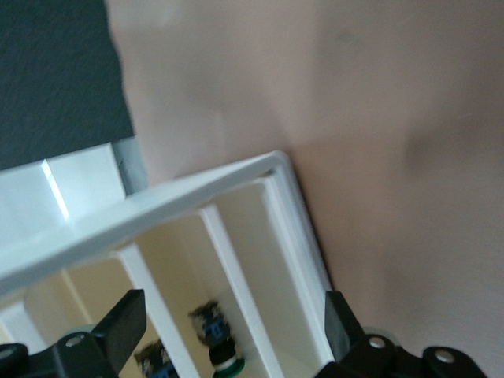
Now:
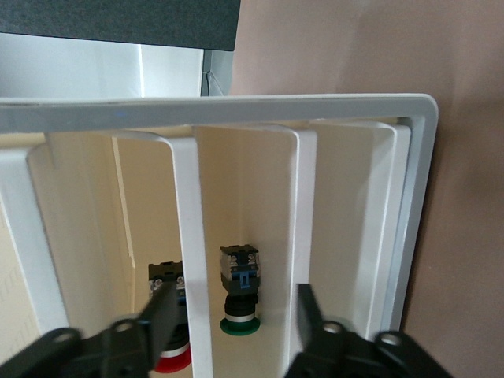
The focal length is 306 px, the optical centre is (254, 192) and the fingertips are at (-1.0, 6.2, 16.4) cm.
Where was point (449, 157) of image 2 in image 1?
[308, 181]
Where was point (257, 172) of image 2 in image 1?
[192, 242]
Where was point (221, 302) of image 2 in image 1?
[206, 357]
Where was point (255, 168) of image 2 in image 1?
[189, 240]
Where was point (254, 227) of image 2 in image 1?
[207, 285]
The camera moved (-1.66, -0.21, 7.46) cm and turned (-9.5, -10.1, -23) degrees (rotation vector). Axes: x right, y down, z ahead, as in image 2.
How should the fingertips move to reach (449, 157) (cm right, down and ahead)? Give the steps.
In image 1: (308, 181)
Lens distortion: small
Without the rotation = (308, 181) rotated by (9.5, 10.1, 23) degrees = (376, 164)
Shift in x = 376 − 449 = -73 px
Pixels from centre = 376 − 254 = 122 px
Depth = (focal length × move right − pixels from centre × move ahead) ÷ shift = (306 × (-1.66) − 122 × 7.46) ÷ (-73) = (-507.96 − 910.12) ÷ (-73) = -1418.08 ÷ (-73) = 19.4 cm
Right of the camera = (x − centre x) × depth ÷ focal length = (449 − 254) × 19.4 ÷ 306 = 12.4 cm
Down from the camera = (y − centre y) × depth ÷ focal length = (157 − 192) × 19.4 ÷ 306 = -2.2 cm
Offset = (right, down, depth) − fingertips = (12.4, -2.2, 19.4) − (-1.0, 6.2, 16.4) = (13.4, -8.4, 3.0) cm
Is that point where the fingertips would close? no
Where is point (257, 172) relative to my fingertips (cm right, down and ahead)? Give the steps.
In image 1: (192, 242)
Lens distortion: small, but the parallax is too slight for a reliable depth
Estimated depth ≈ 25.1 cm
Right of the camera = (x − centre x) × depth ÷ focal length = (257 − 254) × 25.1 ÷ 306 = 0.2 cm
Down from the camera = (y − centre y) × depth ÷ focal length = (172 − 192) × 25.1 ÷ 306 = -1.6 cm
Offset = (right, down, depth) − fingertips = (0.2, -1.6, 25.1) − (-1.0, 6.2, 16.4) = (1.2, -7.8, 8.7) cm
Is that point where the fingertips would close? no
